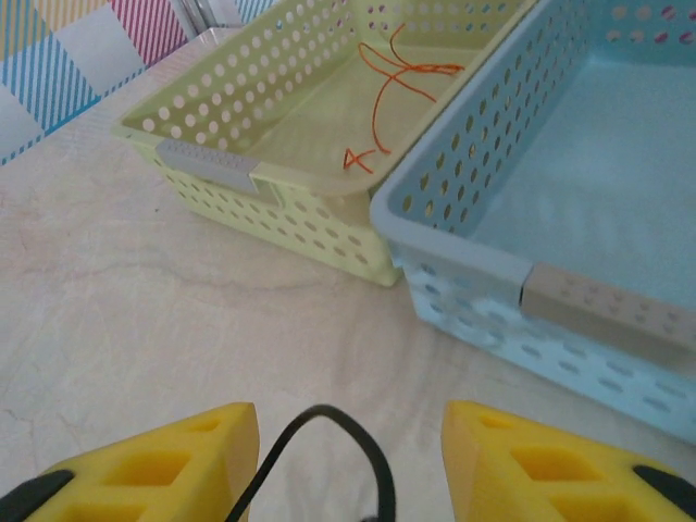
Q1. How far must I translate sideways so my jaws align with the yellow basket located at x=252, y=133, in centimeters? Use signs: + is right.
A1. -8.1

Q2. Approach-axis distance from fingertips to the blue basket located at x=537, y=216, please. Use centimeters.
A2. 16.4

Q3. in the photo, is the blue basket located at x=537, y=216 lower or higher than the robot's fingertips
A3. higher

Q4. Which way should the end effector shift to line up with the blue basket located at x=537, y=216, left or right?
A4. right

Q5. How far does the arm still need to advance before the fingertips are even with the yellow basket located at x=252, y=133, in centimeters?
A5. 31.3

